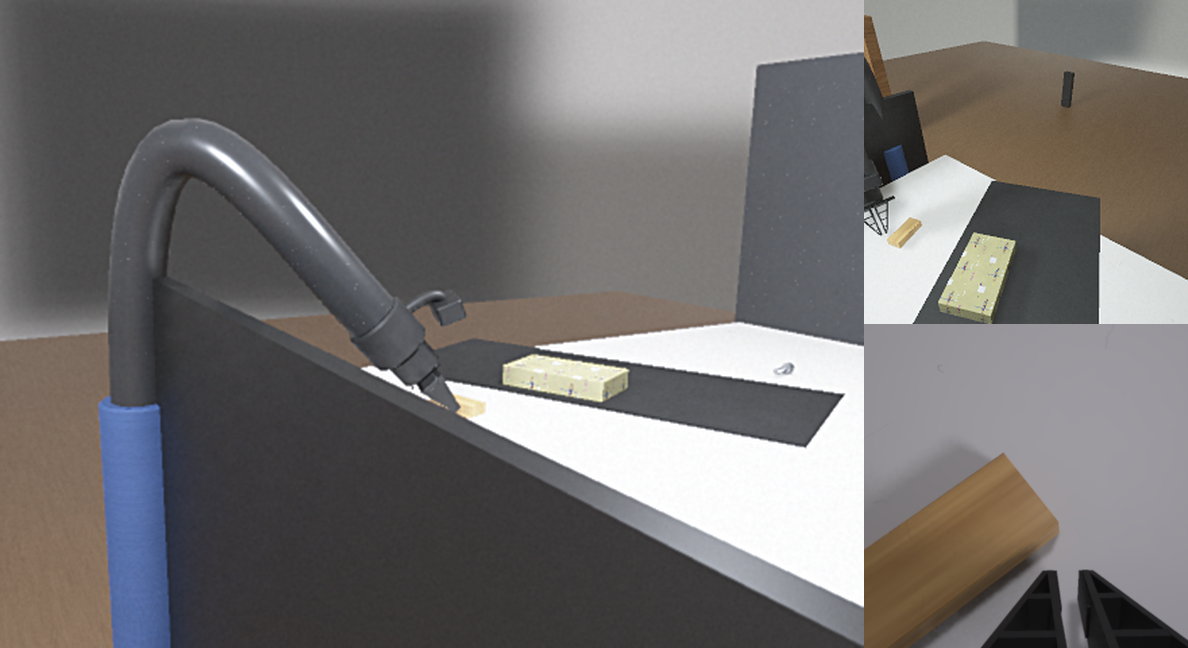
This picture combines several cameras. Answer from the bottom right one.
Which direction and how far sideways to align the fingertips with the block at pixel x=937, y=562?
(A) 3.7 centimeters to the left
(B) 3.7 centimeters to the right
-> A
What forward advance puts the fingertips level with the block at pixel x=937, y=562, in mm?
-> 7 millimeters
